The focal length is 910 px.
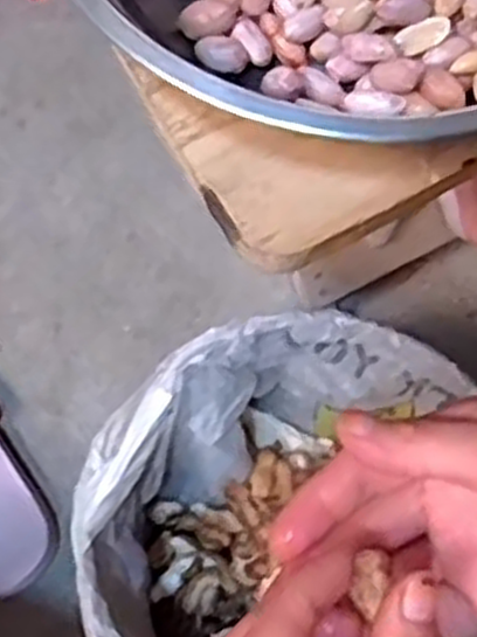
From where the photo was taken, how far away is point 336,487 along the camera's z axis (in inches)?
12.74

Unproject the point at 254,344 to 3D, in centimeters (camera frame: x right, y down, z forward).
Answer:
(1.1, 1.4, 56.6)

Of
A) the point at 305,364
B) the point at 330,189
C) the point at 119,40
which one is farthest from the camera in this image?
the point at 305,364

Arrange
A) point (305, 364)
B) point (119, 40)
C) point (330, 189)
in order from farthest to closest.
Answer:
point (305, 364) → point (330, 189) → point (119, 40)

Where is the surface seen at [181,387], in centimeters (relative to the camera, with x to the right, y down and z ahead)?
(-3.3, 3.9, 56.1)

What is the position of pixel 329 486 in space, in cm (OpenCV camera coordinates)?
(3.2, 5.7, 32.4)

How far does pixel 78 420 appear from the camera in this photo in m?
0.823

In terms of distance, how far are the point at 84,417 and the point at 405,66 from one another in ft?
1.978

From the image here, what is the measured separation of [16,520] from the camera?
30.49 inches

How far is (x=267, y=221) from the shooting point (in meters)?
0.285

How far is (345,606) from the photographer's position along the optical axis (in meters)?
0.290

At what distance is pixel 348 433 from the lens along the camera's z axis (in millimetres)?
306

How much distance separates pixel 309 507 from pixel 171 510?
1.138ft

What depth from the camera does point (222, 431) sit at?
0.581 meters

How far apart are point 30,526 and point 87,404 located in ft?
0.370

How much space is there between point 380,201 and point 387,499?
108mm

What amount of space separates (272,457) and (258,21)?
0.401 metres

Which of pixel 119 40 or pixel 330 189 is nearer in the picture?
pixel 119 40

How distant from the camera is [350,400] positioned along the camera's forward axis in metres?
0.598

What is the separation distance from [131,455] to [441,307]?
385 mm

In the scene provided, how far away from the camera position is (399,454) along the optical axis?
0.295 m

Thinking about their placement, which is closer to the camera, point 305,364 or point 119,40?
point 119,40
